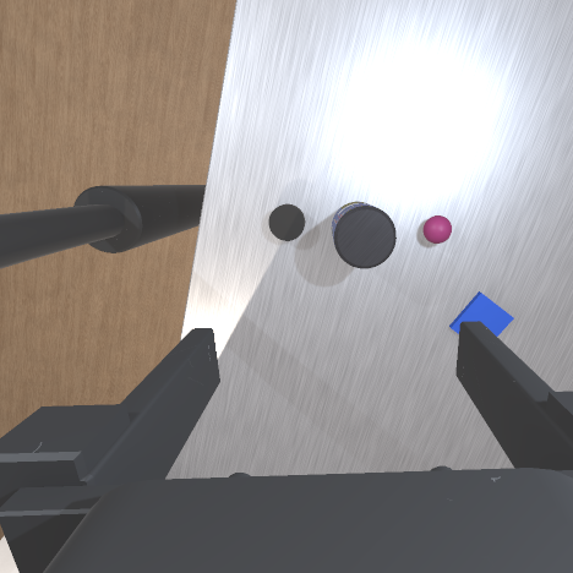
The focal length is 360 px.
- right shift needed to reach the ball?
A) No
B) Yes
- B)
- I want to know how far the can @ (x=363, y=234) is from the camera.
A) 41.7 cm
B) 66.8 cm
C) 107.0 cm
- A)
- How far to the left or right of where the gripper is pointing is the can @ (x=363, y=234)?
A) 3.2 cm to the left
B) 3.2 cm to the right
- B)
